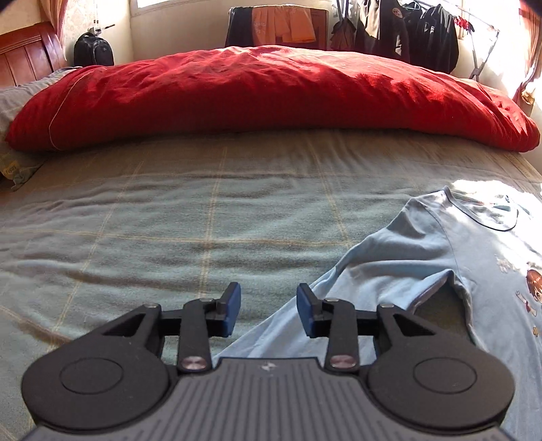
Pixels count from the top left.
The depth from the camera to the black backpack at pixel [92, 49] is 872 millimeters.
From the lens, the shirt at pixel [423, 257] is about 255 millimeters away.
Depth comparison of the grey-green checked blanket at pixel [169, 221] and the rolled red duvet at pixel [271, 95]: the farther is the rolled red duvet.
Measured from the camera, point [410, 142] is 474 millimeters away.
